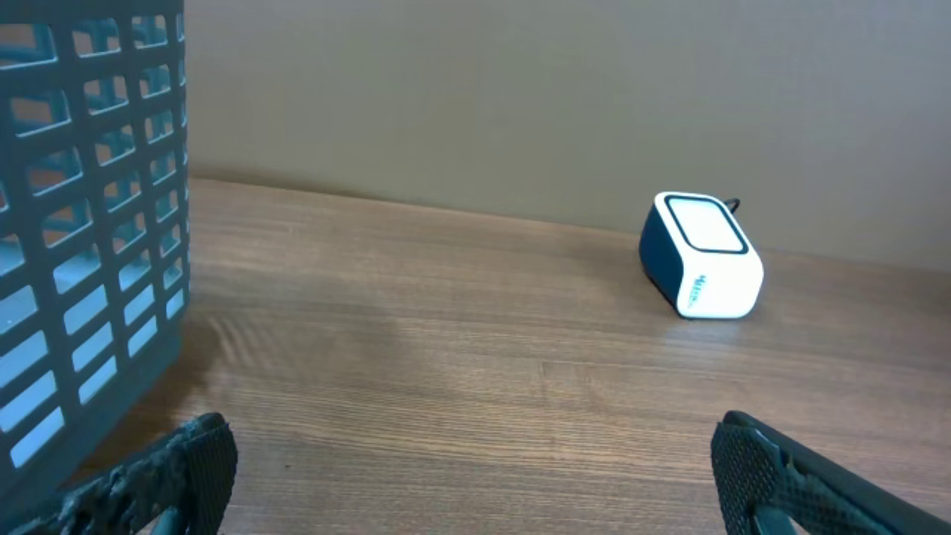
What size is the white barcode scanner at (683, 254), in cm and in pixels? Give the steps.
True size ≈ 11.7 cm
Edge pixels: (639, 253), (758, 258)
Apparent size = sqrt((758 - 639)^2 + (258 - 253)^2) = 119 px
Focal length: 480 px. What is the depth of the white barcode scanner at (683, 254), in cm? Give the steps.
Depth = focal length * true size / apparent size = 480 * 11.7 / 119 = 47.2 cm
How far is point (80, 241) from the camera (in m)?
0.212
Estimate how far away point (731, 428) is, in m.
0.089
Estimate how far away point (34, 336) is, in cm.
20.9
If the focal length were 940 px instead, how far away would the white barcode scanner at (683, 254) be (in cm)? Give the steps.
Depth = focal length * true size / apparent size = 940 * 11.7 / 119 = 92.4 cm
